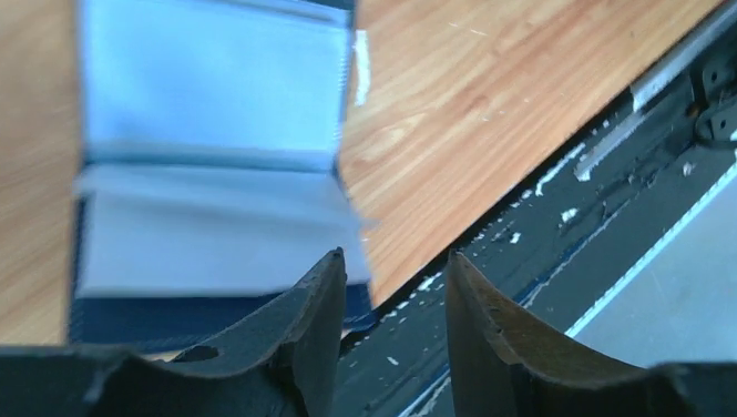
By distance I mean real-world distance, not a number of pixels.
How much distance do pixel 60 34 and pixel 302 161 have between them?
0.10 metres

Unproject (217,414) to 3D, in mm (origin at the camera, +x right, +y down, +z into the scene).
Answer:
(-15, 20, 49)

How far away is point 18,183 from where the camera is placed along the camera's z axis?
0.19m

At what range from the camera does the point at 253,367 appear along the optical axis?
63 millimetres

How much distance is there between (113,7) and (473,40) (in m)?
0.16

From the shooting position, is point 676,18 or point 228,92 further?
point 676,18

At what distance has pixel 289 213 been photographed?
0.20 meters

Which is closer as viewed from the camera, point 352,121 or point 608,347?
point 352,121

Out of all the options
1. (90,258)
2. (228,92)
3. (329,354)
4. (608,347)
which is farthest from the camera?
(608,347)

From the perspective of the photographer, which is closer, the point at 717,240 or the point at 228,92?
the point at 228,92

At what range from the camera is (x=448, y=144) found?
0.25 meters

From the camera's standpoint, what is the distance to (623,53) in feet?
0.92

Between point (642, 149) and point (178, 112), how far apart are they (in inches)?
11.32

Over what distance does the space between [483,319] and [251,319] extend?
0.04 metres

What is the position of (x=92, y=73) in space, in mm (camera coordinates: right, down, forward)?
(-97, -47, 174)

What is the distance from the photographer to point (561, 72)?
26.6cm

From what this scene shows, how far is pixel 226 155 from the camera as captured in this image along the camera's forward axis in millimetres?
201

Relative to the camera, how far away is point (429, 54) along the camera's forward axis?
0.763 feet

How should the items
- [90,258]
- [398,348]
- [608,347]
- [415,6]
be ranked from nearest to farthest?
1. [90,258]
2. [415,6]
3. [398,348]
4. [608,347]

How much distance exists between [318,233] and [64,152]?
0.10 metres

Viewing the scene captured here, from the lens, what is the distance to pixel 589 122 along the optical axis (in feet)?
0.95

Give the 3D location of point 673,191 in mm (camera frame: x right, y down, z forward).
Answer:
(223, -12, 334)

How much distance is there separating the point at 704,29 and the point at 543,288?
202 millimetres
